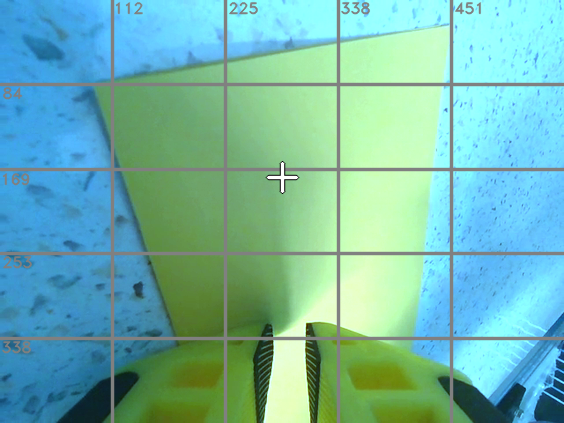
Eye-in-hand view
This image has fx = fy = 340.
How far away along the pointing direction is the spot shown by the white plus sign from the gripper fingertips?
0.6 cm
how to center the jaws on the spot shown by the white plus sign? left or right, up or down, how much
Left 0.1 cm, up 4.4 cm
